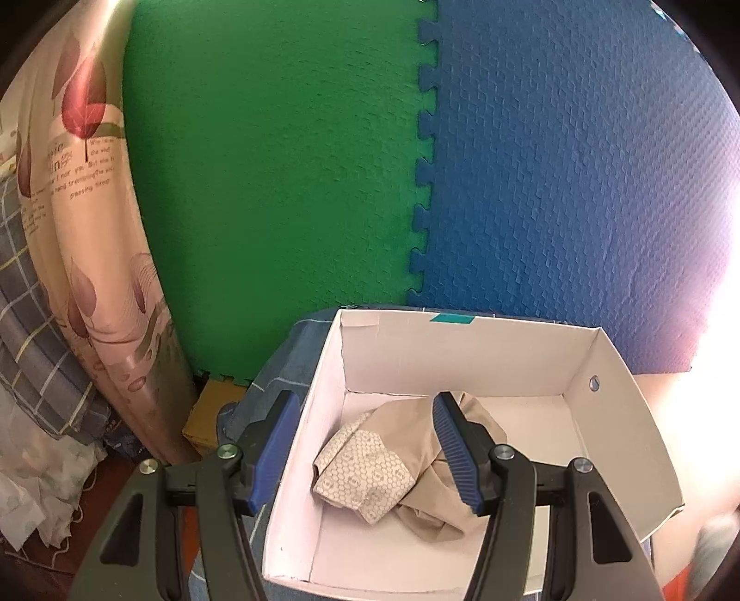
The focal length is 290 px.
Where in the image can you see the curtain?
(88, 194)

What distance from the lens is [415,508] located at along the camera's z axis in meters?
0.194

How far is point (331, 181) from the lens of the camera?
1.296 feet

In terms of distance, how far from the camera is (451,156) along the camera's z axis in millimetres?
348

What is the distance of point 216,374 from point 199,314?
0.610 feet

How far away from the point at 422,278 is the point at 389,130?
0.248 metres

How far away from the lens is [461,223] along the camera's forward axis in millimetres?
407

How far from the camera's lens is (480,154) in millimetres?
337

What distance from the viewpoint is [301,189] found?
0.406 m

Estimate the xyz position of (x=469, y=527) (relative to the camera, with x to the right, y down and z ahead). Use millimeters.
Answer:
(85, 171, 174)

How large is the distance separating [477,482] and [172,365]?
2.113 feet

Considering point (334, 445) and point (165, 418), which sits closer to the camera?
point (334, 445)

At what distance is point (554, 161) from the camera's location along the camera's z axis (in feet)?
1.023

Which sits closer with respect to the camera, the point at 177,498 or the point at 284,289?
the point at 177,498

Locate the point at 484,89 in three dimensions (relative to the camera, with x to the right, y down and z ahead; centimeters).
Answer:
(16.3, -31.3, 27.0)

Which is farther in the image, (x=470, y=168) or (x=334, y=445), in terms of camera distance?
(x=470, y=168)

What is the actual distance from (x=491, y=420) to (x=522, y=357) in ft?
0.256

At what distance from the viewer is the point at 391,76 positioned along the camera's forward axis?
282 mm
